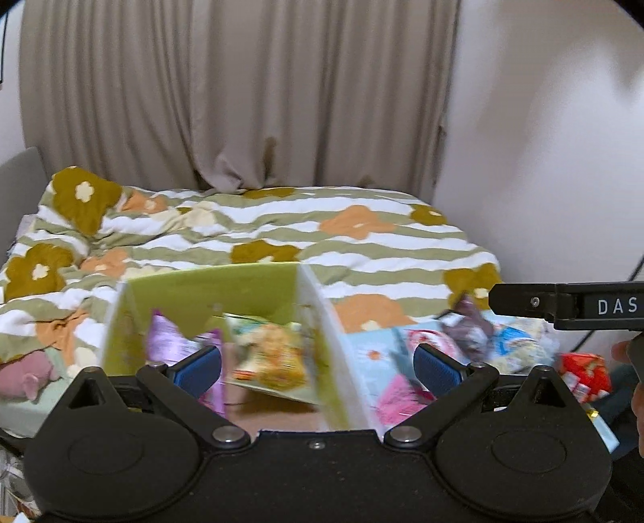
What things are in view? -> Bed, floral duvet, curtain, open box, snack-like packets, gripper
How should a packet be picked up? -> Gently, without crushing it
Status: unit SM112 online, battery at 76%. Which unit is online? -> The unit online is SM112.
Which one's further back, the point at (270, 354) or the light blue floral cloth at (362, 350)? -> That would be the light blue floral cloth.
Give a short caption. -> A black gripper faces an open box and colorful packets beside a bed with a striped floral duvet.
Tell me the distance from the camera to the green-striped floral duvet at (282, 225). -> Maybe 1058 mm.
